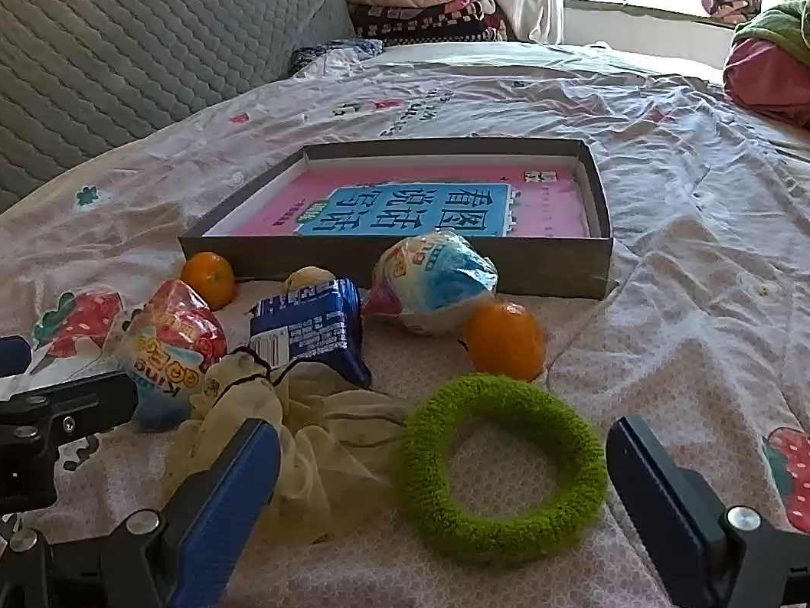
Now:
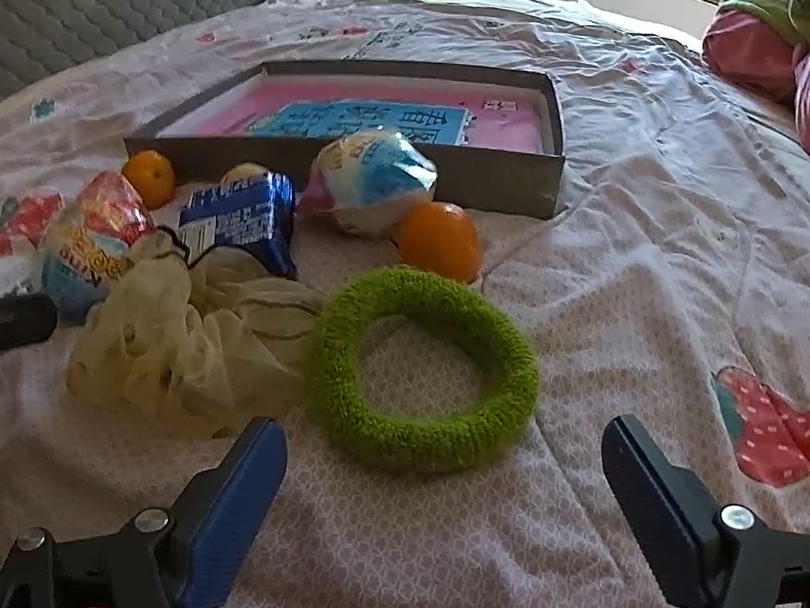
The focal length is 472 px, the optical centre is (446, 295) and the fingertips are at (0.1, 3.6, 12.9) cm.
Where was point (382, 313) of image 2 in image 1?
[462, 419]
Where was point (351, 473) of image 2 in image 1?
[445, 567]
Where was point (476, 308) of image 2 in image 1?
[547, 407]
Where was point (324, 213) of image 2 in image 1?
[391, 317]
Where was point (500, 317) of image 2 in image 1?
[569, 413]
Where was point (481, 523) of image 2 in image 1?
[563, 600]
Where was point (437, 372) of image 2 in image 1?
[515, 467]
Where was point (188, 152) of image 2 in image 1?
[243, 248]
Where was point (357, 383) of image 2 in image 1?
[447, 489]
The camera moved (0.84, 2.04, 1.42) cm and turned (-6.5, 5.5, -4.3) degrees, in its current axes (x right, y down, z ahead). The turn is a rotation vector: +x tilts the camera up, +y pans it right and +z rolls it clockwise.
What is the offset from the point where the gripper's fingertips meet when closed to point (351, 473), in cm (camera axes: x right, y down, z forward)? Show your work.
Match in image 1: (445, 567)
Lens distortion: too large to triangulate
Depth by eye ~ 13.4 cm
Right of the camera ~ -2.9 cm
Down from the camera ~ 5.4 cm
Offset = (right, down, depth) - fingertips = (-2.9, 5.4, 13.4) - (0.1, 3.6, 12.9) = (-3.0, 1.8, 0.5) cm
Between the fingers? no
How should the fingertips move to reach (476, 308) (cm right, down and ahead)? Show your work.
Match in image 1: (547, 407)
Lens distortion: too large to triangulate
Depth by eye ~ 16.7 cm
Right of the camera = (x - centre x) * depth / focal length = (476 - 446) * 16.7 / 472 = 1.1 cm
Down from the camera = (y - centre y) * depth / focal length = (308 - 295) * 16.7 / 472 = 0.5 cm
Offset = (right, down, depth) - fingertips = (1.1, 0.5, 16.7) - (0.1, 3.6, 12.9) = (1.0, -3.1, 3.8) cm
Between the fingers? no
